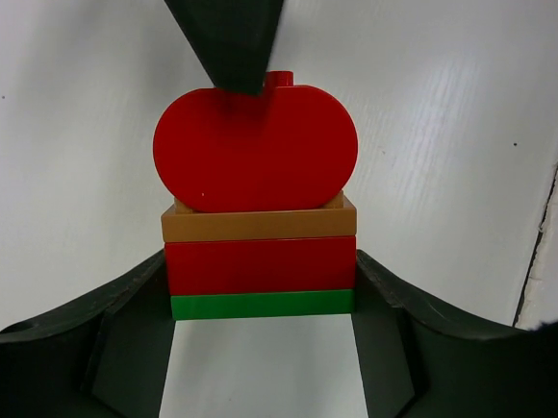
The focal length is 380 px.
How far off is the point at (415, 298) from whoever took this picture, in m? Roughly 0.092 m
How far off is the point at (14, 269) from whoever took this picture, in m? Roughly 0.252 m
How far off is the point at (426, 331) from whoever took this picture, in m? Roughly 0.069 m
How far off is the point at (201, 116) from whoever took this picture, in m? Roughly 0.113 m
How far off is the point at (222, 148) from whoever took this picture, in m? Roughly 0.115 m
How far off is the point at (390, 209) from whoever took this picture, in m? Roughly 0.261 m
